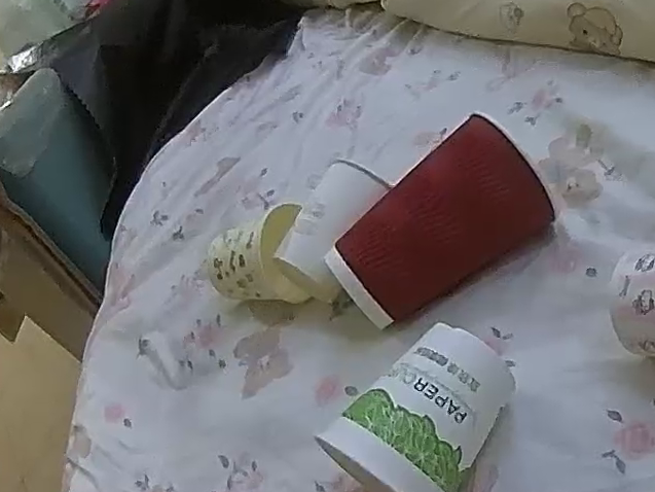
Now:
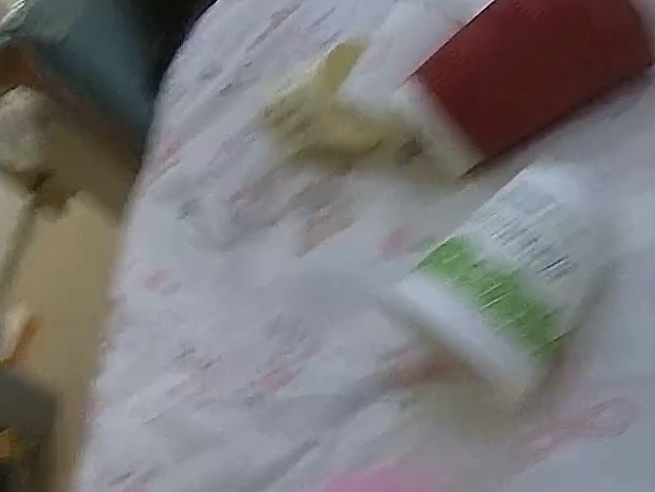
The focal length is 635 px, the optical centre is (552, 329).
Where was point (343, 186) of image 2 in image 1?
[282, 337]
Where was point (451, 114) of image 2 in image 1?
[374, 275]
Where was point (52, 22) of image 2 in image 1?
[18, 156]
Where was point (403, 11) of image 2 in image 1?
[332, 179]
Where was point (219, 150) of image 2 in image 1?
[170, 295]
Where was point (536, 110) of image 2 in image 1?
[445, 272]
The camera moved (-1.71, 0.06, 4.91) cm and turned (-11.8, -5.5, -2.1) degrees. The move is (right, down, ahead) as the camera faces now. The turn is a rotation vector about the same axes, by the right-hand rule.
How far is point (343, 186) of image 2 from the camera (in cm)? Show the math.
Same point in image 1: (282, 337)
Lens distortion: too large to triangulate
Estimated depth ≈ 36.8 cm
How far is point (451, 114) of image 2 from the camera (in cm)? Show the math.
Same point in image 1: (374, 275)
Lens distortion: too large to triangulate
Estimated depth ≈ 29.6 cm
